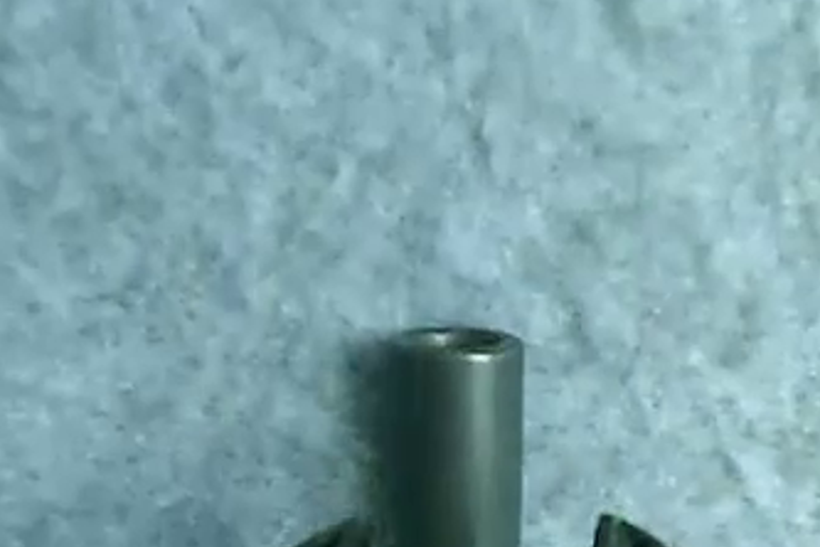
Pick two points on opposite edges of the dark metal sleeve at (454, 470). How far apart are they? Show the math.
Real size: about 1.8 cm
Opposite edges: (385, 469), (520, 471)
Size in the image = sqrt((520 - 385)^2 + (471 - 469)^2) = 135 px
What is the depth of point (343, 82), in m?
0.140
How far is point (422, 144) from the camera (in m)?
0.142
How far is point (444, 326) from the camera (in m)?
0.147
